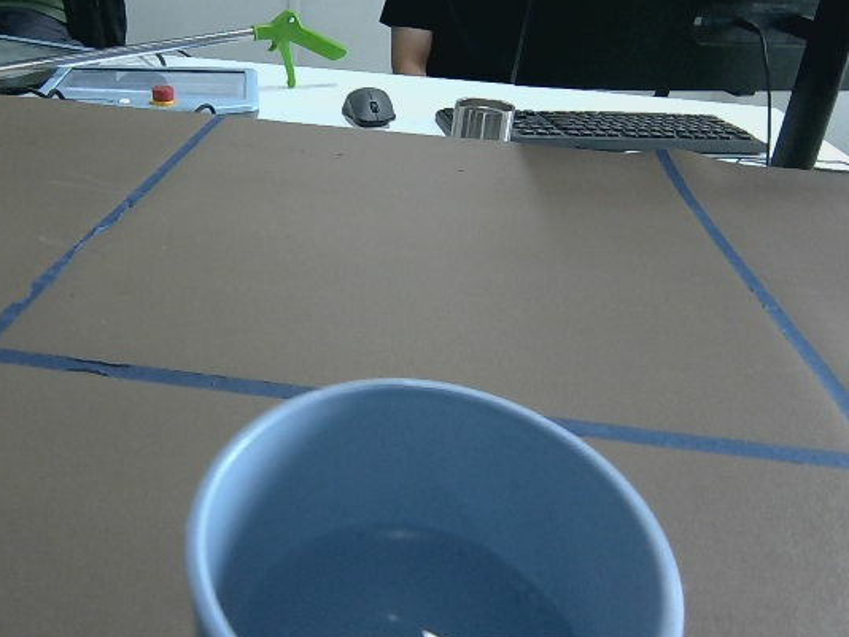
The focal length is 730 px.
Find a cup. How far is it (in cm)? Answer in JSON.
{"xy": [436, 550], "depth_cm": 16.3}
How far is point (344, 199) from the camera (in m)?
0.52
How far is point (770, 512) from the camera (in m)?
0.27
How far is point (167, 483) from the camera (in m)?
0.27
